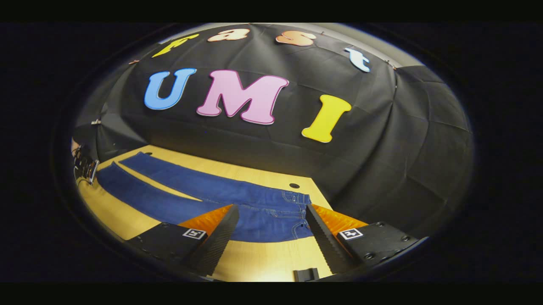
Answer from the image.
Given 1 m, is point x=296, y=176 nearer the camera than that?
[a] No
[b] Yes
[b] Yes
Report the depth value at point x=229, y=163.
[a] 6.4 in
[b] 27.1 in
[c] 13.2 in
[b] 27.1 in
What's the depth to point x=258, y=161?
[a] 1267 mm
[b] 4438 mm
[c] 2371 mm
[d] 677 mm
[d] 677 mm
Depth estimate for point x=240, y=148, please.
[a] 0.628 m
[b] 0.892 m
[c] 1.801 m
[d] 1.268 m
[a] 0.628 m
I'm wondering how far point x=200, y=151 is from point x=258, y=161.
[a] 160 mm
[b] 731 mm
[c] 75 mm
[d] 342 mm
[d] 342 mm
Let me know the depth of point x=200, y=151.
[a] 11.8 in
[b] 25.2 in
[b] 25.2 in
